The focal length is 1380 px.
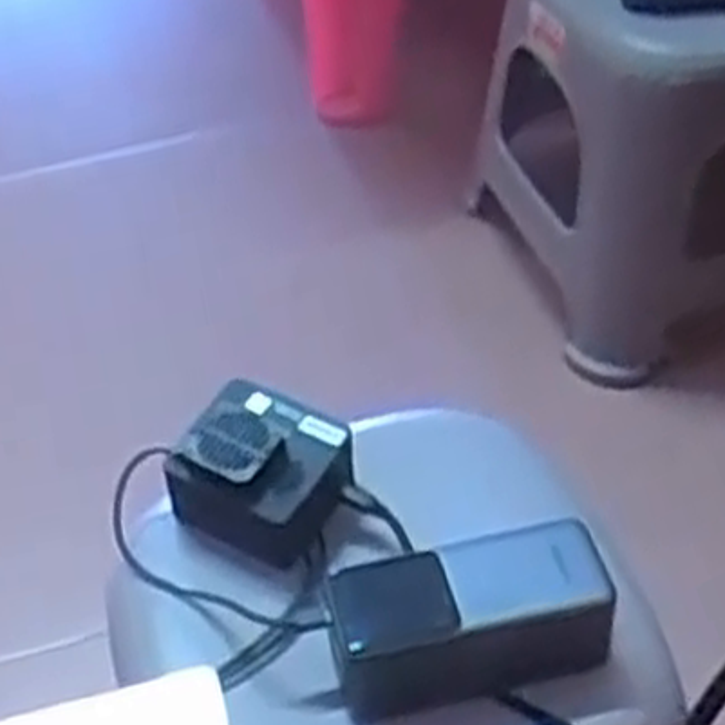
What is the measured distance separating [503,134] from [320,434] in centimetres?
66.6

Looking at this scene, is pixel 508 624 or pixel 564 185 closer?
pixel 508 624

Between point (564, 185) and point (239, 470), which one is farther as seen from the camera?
point (564, 185)

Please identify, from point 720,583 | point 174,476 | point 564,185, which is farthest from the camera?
point 564,185

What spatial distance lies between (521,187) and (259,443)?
74.5 cm

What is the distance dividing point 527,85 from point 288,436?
0.668m

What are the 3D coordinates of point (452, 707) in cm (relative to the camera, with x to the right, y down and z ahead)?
(4.2, 16.2, 65.4)

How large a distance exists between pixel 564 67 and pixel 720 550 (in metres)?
0.425

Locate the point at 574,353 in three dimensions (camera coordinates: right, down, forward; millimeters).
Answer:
(181, -8, 1190)

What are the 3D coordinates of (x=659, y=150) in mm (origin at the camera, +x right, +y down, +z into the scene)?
(224, -160, 1050)

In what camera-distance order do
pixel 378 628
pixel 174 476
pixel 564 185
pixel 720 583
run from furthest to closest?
pixel 564 185 > pixel 720 583 > pixel 174 476 > pixel 378 628

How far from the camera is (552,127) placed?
1.354 meters

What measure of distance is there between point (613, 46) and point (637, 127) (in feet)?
0.211

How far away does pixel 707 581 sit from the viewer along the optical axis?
1.176 m

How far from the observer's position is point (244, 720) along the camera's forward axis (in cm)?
65.7

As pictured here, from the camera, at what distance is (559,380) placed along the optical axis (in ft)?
5.646

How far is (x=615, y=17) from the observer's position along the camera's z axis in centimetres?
105.8

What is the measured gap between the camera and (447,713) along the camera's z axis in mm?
653

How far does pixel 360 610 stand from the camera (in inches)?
24.97

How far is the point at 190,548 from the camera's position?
0.719m

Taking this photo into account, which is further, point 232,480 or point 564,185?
point 564,185

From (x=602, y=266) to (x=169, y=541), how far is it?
522mm

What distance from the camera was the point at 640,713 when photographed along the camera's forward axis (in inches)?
25.78
